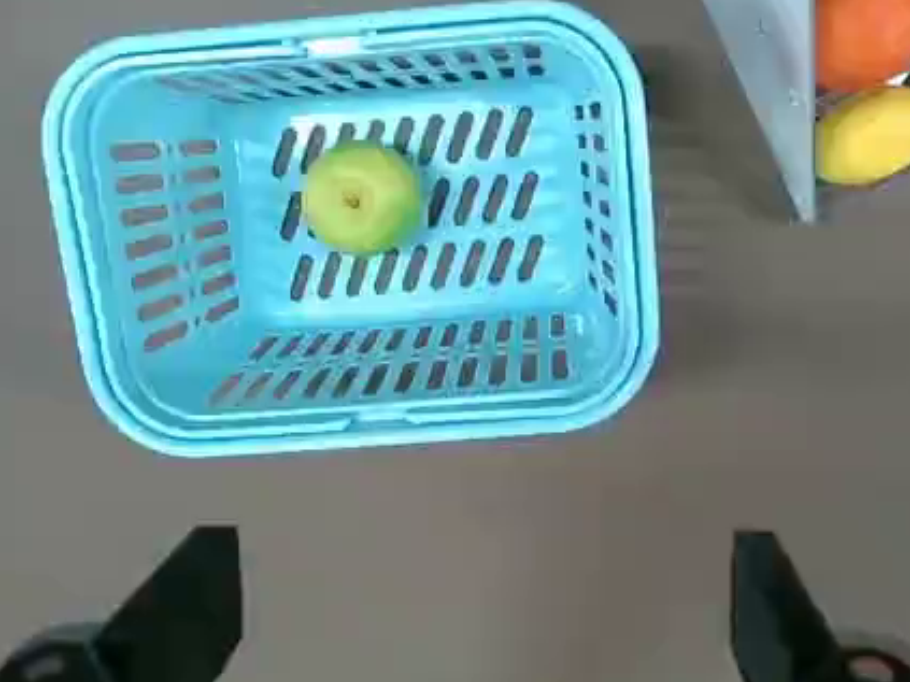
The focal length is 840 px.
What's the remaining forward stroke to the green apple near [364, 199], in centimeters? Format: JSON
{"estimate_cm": 41}
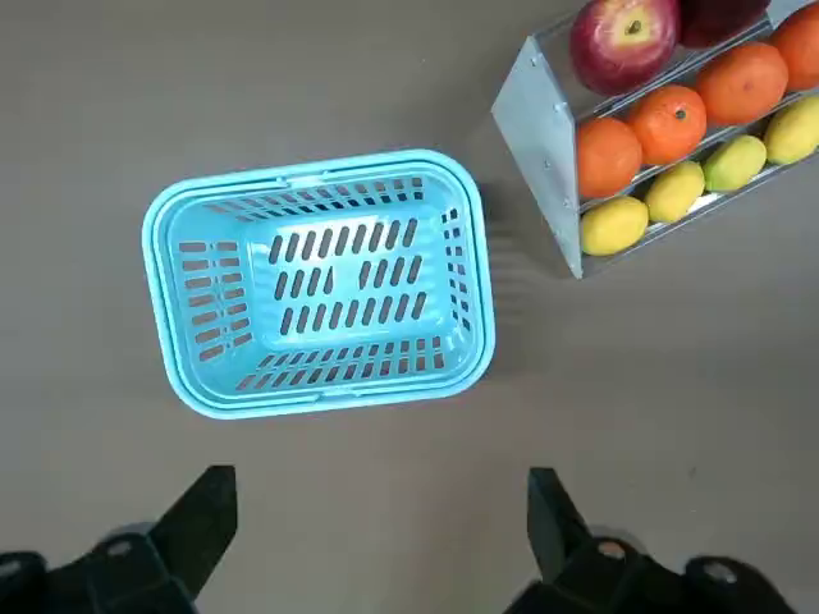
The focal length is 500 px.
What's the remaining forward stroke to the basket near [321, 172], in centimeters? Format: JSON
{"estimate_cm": 32}
